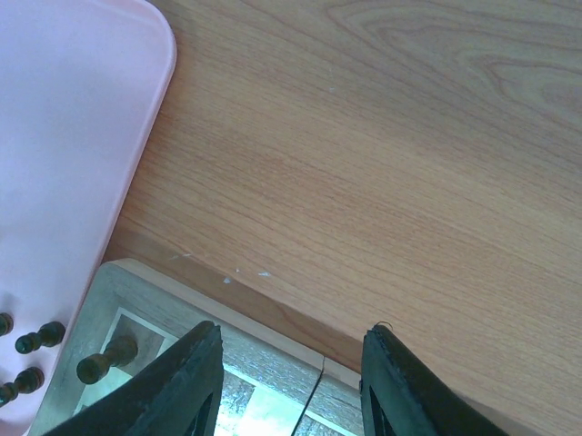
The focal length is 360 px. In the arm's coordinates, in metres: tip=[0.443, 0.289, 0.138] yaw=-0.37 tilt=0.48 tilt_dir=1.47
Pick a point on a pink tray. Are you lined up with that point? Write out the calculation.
Pink tray: pixel (87, 64)
Going straight down, the gripper lands at: (324, 276)
Offset right in the image: about -0.156 m
Offset up in the image: about 0.137 m
Image right, in the arm's axes = (cos(yaw), sin(yaw)) = (cos(-0.37), sin(-0.37)) = (0.932, -0.362)
Image up, in the arm's axes = (-sin(yaw), cos(yaw)) = (0.362, 0.932)
Move = offset right * image right + offset up * image up = -0.156 * (0.932, -0.362) + 0.137 * (0.362, 0.932) = (-0.096, 0.184) m
Target = tip + move = (0.443, 0.289) + (-0.096, 0.184) = (0.347, 0.473) m
Length of the move = sqrt((-0.096)^2 + 0.184^2) = 0.208 m
Lined up (within 0.02 m)? 0.208 >= 0.02, so no
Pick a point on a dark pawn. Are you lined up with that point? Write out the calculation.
Dark pawn: pixel (120, 351)
Going straight down, the gripper lands at: (324, 276)
Offset right in the image: about -0.111 m
Offset up in the image: about -0.040 m
Image right, in the arm's axes = (cos(yaw), sin(yaw)) = (cos(-0.37), sin(-0.37)) = (0.932, -0.362)
Image up, in the arm's axes = (-sin(yaw), cos(yaw)) = (0.362, 0.932)
Move = offset right * image right + offset up * image up = -0.111 * (0.932, -0.362) + (-0.040) * (0.362, 0.932) = (-0.118, 0.003) m
Target = tip + move = (0.443, 0.289) + (-0.118, 0.003) = (0.325, 0.292) m
Length of the move = sqrt((-0.118)^2 + 0.003^2) = 0.118 m
Lined up (within 0.02 m)? 0.118 >= 0.02, so no
